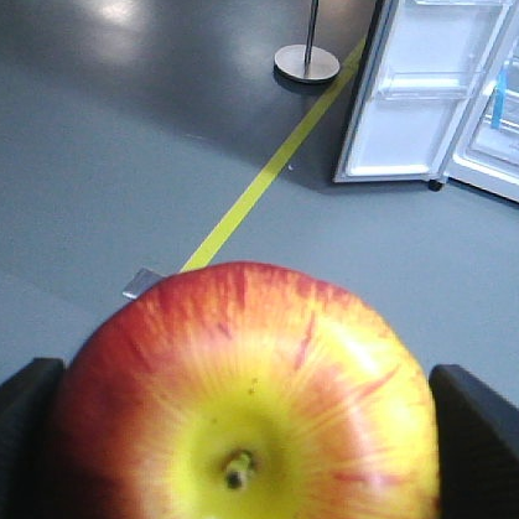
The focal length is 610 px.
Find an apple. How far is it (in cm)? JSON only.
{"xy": [242, 421], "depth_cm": 9.9}
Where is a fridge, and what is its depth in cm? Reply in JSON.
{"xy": [494, 77], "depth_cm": 181.0}
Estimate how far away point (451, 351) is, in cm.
160.4
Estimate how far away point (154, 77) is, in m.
2.381
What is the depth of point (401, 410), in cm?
10.3
